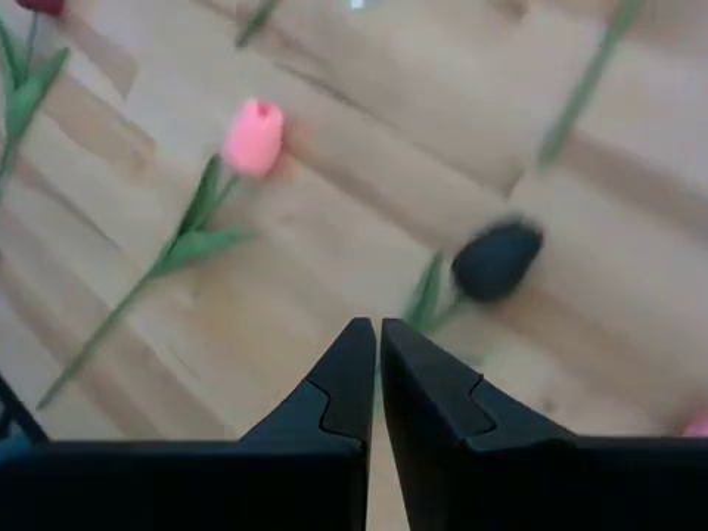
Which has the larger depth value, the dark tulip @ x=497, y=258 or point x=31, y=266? point x=31, y=266
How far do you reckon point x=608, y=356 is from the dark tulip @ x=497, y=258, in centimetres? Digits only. 7.1
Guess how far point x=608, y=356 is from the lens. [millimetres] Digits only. 231
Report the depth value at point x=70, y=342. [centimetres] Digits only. 39.2
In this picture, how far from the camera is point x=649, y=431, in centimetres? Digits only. 22.5
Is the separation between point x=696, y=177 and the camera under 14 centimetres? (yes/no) No.
